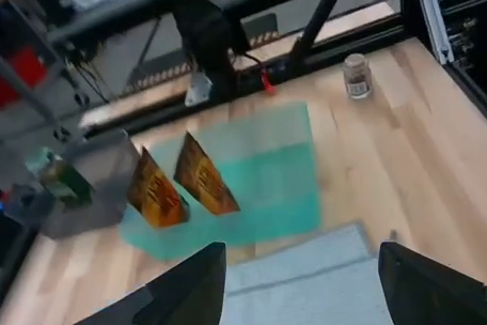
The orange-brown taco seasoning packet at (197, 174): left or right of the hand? left
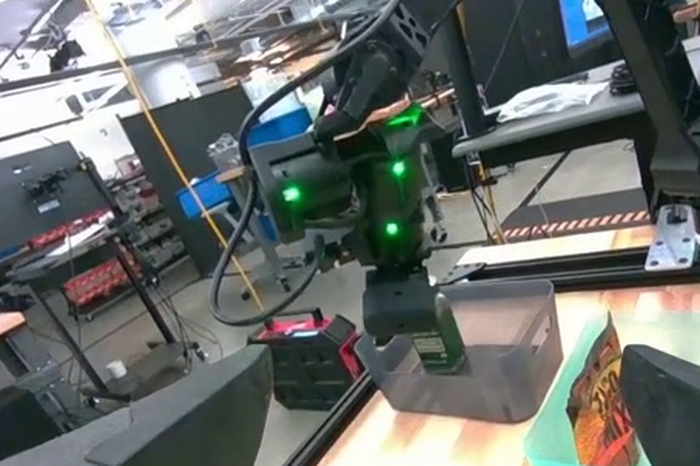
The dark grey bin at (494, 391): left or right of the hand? right
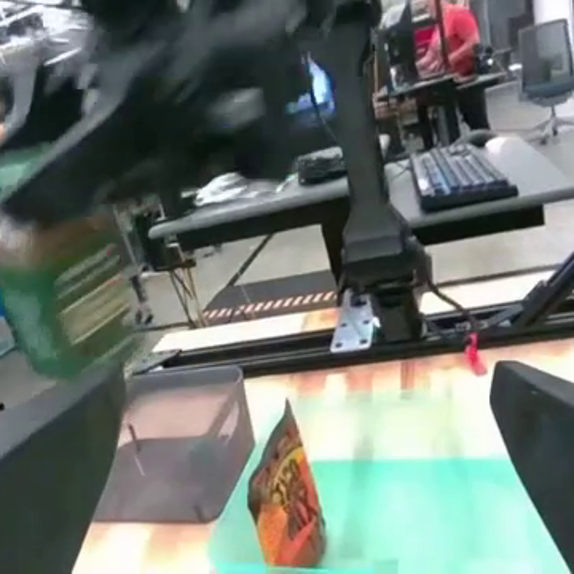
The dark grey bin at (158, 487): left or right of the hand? left
